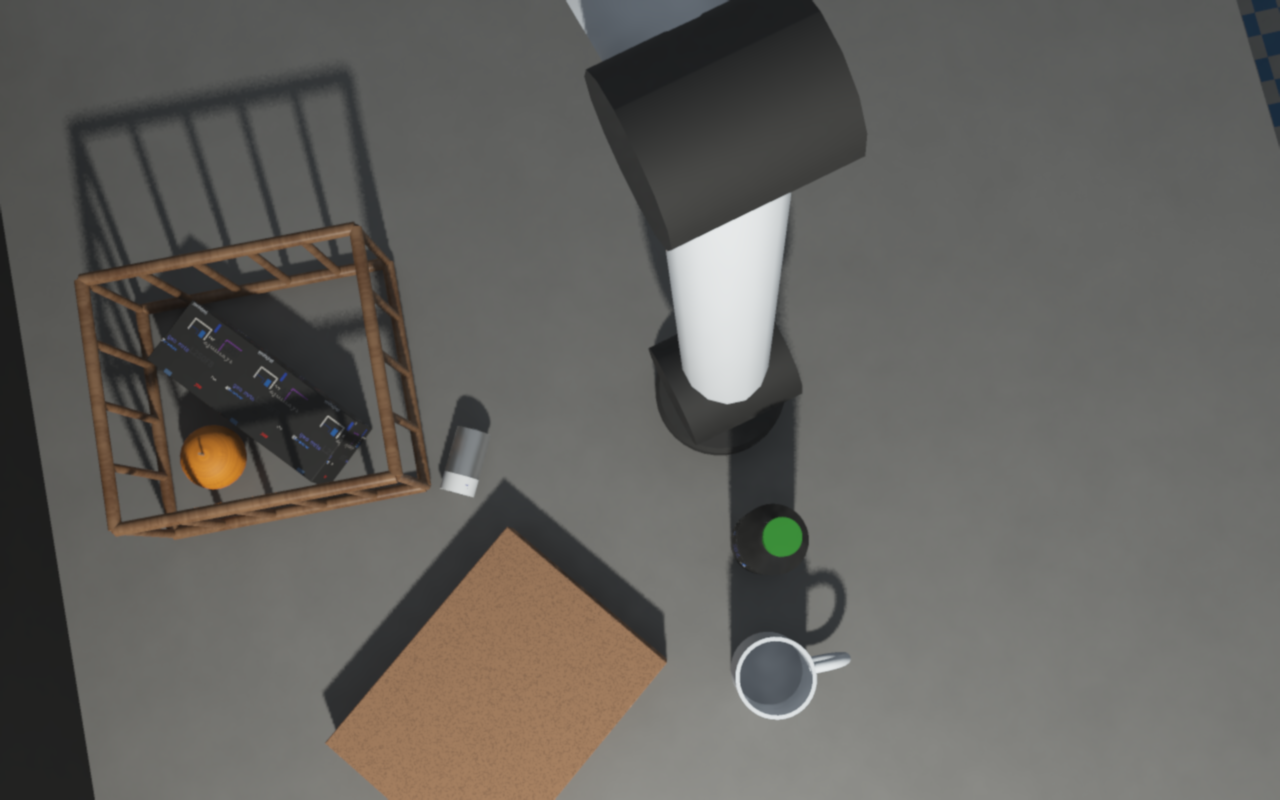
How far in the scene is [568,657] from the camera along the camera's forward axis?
1188 mm

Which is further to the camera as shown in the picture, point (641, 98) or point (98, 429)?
point (98, 429)

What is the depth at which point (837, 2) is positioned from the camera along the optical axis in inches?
51.57

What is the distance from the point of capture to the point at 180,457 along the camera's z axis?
1.225 meters

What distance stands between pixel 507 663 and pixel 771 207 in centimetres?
65.0

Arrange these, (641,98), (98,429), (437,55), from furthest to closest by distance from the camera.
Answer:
(437,55) → (98,429) → (641,98)

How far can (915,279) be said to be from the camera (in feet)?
4.176

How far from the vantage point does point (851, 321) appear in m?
1.269

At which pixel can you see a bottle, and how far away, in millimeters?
(770, 540), 1015 millimeters

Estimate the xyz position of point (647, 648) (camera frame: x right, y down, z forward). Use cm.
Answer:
(0.7, 22.4, 118.8)

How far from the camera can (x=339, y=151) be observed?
4.273ft

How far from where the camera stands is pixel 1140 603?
1229mm

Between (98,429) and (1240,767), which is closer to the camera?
(98,429)

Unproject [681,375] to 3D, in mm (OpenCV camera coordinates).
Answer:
(34, -20, 1078)

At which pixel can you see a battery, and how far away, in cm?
[465,461], 122.8 cm

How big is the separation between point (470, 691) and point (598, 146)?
53.5 centimetres

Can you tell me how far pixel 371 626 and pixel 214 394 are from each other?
0.260 meters

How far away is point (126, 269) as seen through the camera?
3.746 ft

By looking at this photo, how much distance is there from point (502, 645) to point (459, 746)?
0.317 feet
